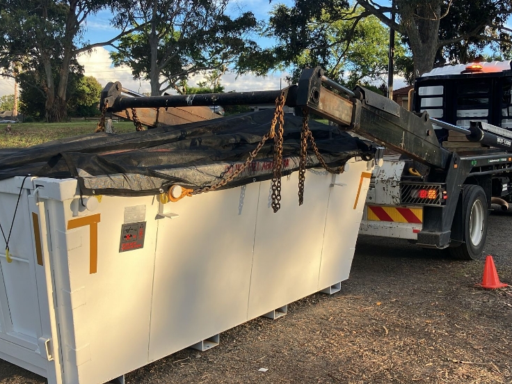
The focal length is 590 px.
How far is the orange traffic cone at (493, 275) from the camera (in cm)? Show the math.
Endpoints: (487, 255), (504, 287)
True size ≈ 37.2 cm
Size in the image = √((504 − 487)² + (287 − 255)²) = 36 px
Depth = focal length × true size / size in the image = 590 × 37.2 / 36 = 609.7 cm
